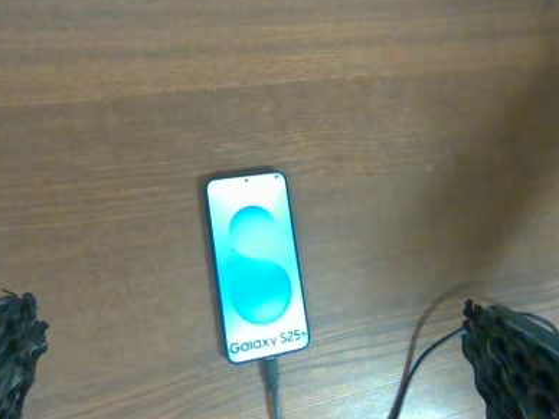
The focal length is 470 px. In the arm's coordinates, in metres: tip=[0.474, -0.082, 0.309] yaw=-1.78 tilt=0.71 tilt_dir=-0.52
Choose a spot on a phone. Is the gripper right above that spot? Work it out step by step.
Phone: pixel (254, 244)
Where the gripper would land: (163, 277)
Error right in the image ≈ 0.077 m
Error up in the image ≈ 0.030 m
Image right, in the arm's axes = (cos(yaw), sin(yaw)) = (cos(-1.78), sin(-1.78)) = (-0.208, -0.978)
Image up, in the arm's axes = (-sin(yaw), cos(yaw)) = (0.978, -0.208)
Move = error right · image right + error up · image up = 0.077 · (-0.208, -0.978) + 0.030 · (0.978, -0.208) = (0.013, -0.082) m
Goal = tip + move = (0.474, -0.082) + (0.013, -0.082) = (0.487, -0.164) m
Length of the move = √(0.013² + (-0.082)²) = 0.083 m
Lined up (within 0.02 m)? 0.083 ≥ 0.02, so no
